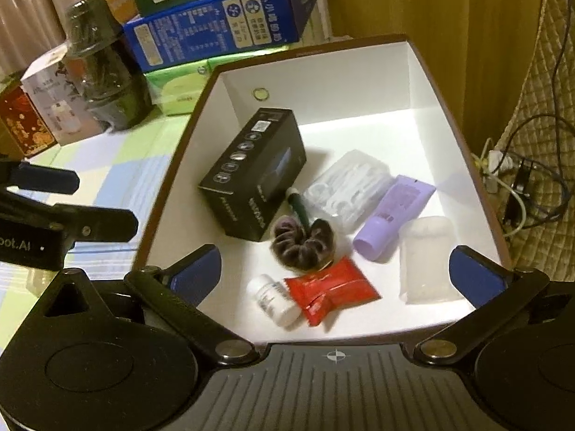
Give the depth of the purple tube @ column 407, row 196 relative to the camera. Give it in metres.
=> Somewhere near 0.352m.
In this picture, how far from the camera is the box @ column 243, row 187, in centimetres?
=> I'd estimate 31.5cm.
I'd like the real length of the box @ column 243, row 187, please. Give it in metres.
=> around 0.143m
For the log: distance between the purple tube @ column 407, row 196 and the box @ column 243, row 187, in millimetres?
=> Straight line: 162mm.
